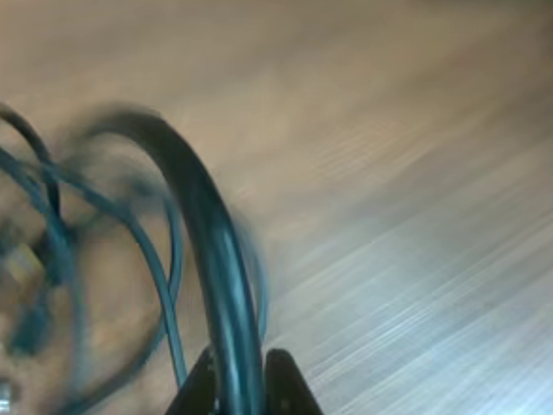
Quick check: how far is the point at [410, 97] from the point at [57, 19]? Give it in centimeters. 22.3
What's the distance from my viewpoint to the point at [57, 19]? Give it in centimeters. 33.5
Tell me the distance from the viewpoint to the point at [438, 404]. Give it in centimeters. 33.7
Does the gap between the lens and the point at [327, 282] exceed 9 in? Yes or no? Yes
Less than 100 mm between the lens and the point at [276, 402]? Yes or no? Yes
